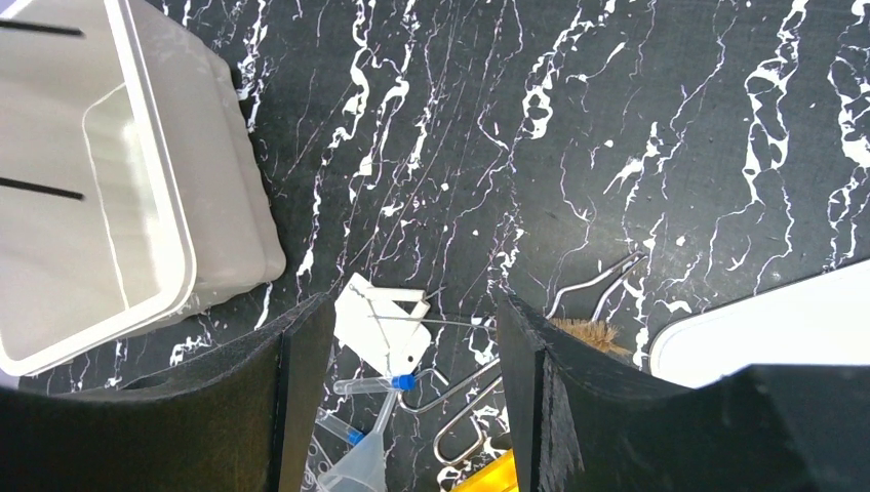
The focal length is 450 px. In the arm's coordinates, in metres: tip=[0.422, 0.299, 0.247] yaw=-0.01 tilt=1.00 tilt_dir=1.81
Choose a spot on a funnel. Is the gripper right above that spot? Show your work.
Funnel: pixel (357, 470)
Where the gripper would land: (523, 293)
Offset right in the picture ≈ -0.139 m
Offset up in the picture ≈ -0.149 m
Picture right, in the arm's axes = (cos(yaw), sin(yaw)) = (cos(-0.01), sin(-0.01)) = (1.000, -0.010)
Picture up, in the arm's axes = (-sin(yaw), cos(yaw)) = (0.010, 1.000)
Move = offset right · picture right + offset up · picture up = -0.139 · (1.000, -0.010) + (-0.149) · (0.010, 1.000) = (-0.140, -0.148) m
Goal = tip + move = (0.422, 0.299) + (-0.140, -0.148) = (0.282, 0.151) m
Distance to move = √((-0.140)² + (-0.148)²) = 0.204 m
Lined up (within 0.02 m)? 0.204 ≥ 0.02, so no
